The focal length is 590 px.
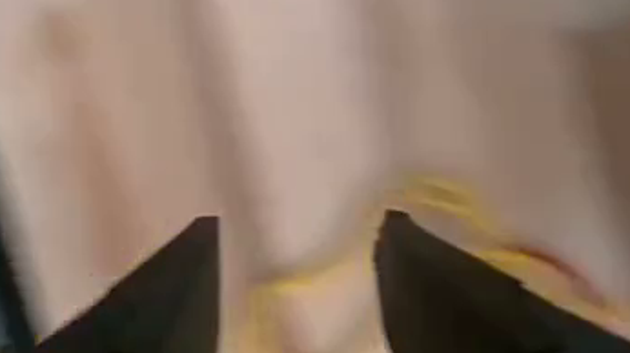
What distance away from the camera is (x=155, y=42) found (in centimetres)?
17.9

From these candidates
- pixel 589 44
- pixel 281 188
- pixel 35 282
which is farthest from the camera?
pixel 35 282

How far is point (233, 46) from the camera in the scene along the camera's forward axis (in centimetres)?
17.4

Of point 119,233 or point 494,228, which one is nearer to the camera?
point 494,228

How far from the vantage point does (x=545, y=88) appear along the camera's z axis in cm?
15.8

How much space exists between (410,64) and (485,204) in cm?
4.3

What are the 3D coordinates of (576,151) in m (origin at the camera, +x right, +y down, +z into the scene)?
(0.067, -0.007, 0.160)

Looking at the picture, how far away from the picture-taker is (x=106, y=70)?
18.5cm

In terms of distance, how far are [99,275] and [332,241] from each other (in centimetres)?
8.5

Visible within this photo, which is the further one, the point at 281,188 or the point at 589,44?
the point at 281,188

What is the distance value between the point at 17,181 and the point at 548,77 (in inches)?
6.86

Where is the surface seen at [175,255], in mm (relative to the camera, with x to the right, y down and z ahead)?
(-21, 12, 86)

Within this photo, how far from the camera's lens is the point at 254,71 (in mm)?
174

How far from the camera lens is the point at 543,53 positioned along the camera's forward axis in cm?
15.6

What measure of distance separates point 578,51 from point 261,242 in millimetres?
103

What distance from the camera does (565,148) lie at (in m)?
0.160

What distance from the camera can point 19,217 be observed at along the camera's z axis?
0.205 metres

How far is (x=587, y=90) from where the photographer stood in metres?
0.156

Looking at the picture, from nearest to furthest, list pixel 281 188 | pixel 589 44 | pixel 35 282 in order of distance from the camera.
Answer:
pixel 589 44 < pixel 281 188 < pixel 35 282

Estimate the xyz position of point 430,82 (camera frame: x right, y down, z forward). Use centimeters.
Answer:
(3.1, -2.6, 16.4)

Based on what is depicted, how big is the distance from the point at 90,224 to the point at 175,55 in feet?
0.221

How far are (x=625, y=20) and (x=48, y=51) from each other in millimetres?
169

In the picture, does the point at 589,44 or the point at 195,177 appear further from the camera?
the point at 195,177
